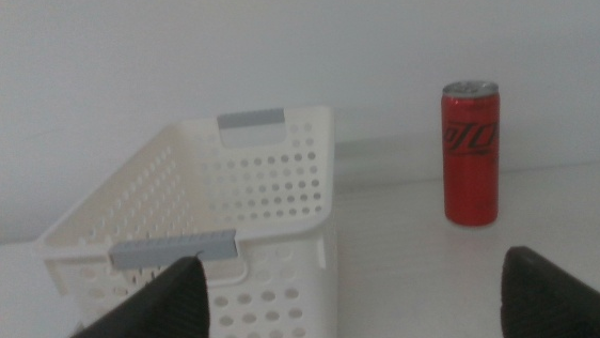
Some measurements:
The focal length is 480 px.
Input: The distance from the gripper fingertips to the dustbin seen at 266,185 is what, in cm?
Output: 43.5 centimeters
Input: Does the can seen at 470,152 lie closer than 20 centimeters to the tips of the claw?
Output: No
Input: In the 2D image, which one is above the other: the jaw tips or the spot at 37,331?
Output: The jaw tips
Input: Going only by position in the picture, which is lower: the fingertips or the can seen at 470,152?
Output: The fingertips
